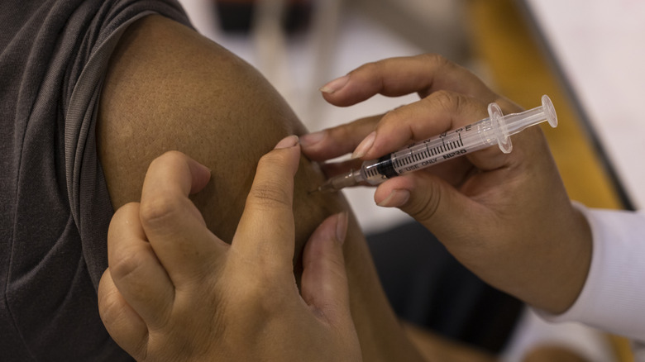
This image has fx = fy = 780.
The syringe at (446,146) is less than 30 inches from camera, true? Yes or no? yes
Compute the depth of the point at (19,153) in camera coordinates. about 11.0 inches
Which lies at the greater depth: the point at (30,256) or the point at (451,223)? the point at (451,223)
